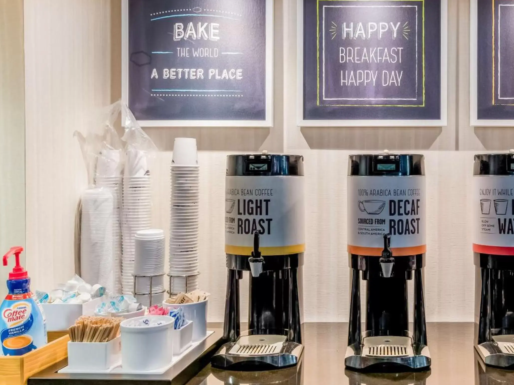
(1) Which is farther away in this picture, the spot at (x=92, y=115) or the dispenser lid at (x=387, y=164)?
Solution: spot at (x=92, y=115)
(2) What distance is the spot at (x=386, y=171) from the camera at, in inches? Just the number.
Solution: 86.3
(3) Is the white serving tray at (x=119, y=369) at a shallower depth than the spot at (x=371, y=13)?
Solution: Yes.
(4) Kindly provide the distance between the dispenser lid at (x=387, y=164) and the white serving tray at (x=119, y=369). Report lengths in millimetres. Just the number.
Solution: 830
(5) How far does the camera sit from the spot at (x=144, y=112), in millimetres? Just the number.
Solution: 2607
